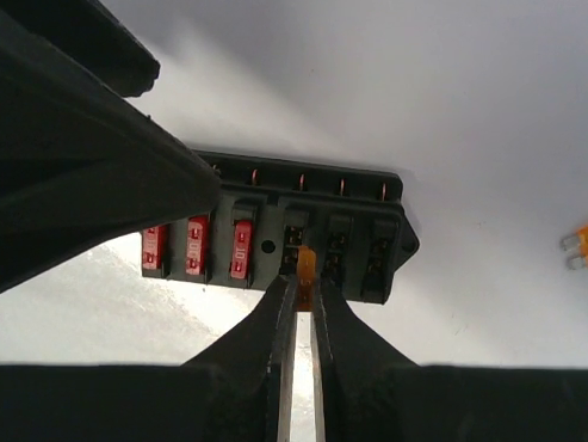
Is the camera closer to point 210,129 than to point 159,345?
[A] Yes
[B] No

A

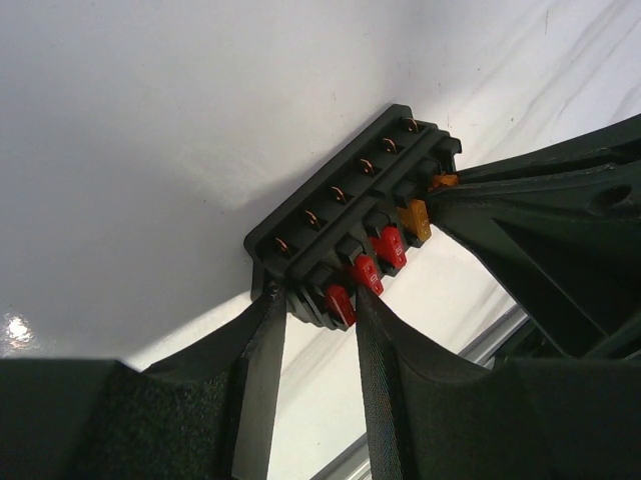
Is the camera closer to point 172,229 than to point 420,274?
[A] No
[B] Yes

B

